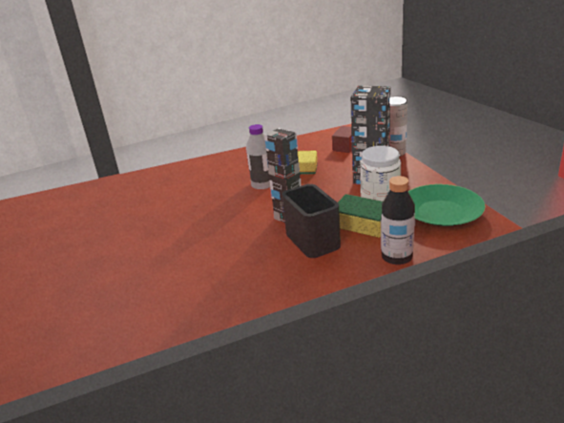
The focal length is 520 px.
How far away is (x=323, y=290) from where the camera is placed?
32.65 inches

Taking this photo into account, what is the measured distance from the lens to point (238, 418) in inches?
20.61

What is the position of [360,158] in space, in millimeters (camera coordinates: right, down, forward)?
(168, -113, 1099)

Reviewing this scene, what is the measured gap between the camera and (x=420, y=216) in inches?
38.73

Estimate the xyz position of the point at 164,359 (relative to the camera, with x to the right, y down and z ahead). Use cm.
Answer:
(-10.2, 13.0, 46.7)

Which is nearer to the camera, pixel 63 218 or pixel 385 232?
pixel 385 232

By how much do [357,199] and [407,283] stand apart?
47.8 cm

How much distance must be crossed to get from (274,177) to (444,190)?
353mm

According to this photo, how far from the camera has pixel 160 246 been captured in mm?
989

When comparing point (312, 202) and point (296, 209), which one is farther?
point (312, 202)

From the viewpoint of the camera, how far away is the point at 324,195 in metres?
0.92

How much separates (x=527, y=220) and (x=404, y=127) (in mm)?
1458

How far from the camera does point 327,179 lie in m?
1.16

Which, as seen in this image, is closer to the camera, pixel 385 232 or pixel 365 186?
pixel 385 232

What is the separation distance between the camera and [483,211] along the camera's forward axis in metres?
0.94

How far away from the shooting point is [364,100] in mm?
1031

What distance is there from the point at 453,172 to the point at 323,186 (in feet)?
6.27
